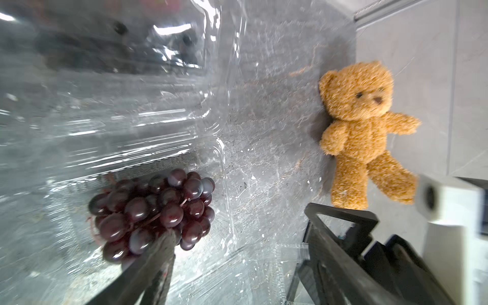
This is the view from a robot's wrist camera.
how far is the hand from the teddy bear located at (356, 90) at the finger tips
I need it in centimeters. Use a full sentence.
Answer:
The distance from the fingertips to the teddy bear located at (356, 90) is 36.0cm.
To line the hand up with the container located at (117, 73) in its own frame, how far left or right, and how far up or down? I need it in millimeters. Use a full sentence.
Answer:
The in-plane displacement from the gripper axis to the container located at (117, 73) amounts to 129mm to the left and 71mm up.
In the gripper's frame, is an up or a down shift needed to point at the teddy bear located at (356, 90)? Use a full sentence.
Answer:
To aim directly at the teddy bear located at (356, 90), the end effector must shift, in its own frame, up.
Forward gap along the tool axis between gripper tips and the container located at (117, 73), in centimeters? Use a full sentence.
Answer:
The container located at (117, 73) lies ahead of the gripper tips, along the gripper axis, by 12.5cm.
